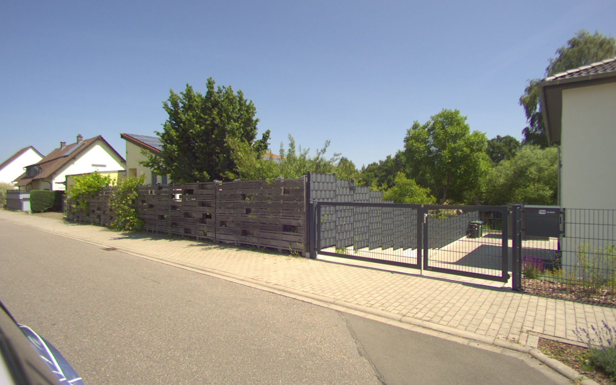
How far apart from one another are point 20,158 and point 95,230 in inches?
3068

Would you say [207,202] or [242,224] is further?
[207,202]

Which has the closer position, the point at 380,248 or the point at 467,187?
the point at 380,248

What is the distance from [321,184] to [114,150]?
4050cm

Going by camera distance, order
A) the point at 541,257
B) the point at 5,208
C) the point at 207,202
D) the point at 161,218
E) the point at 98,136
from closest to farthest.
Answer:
the point at 207,202 → the point at 161,218 → the point at 541,257 → the point at 5,208 → the point at 98,136

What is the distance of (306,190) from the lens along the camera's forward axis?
7653 millimetres

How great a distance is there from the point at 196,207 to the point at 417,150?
92.2 ft

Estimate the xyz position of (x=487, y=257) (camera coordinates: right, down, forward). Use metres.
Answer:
(8.81, 3.09, 15.95)

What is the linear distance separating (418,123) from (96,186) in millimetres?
31546

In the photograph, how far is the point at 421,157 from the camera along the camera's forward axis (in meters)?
33.0

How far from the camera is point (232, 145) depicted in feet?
28.5

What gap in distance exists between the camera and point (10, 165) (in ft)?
224

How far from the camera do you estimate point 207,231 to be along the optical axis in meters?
9.97

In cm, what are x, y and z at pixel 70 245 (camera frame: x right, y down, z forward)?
(-748, 162, 1001)

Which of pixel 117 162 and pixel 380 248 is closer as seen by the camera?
pixel 380 248

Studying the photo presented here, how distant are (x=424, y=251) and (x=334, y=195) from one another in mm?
7990

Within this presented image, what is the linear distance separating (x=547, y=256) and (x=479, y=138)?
1822 cm

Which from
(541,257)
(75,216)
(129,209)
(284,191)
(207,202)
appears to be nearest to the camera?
(284,191)

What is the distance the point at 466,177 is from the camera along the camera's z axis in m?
32.3

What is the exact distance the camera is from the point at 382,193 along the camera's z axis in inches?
429

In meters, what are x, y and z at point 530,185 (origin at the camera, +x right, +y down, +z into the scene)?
(18.47, -0.53, 27.04)

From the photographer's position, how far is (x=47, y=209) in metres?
26.7

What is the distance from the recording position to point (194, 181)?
1104cm
